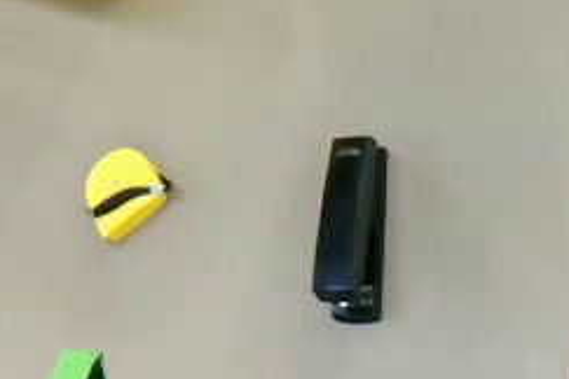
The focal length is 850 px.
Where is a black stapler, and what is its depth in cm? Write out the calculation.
Pixel: (352, 214)
Opposite edges: (345, 321), (355, 137)
Size in the image = sqrt((355 - 345)^2 + (321 - 137)^2) = 184 px
Physical size ≈ 12.0 cm
Distance from the camera = focal length * physical size / size in the image = 850 * 12.0 / 184 = 55.4 cm
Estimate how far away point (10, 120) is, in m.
0.71
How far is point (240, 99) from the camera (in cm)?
63.9
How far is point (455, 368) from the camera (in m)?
0.51
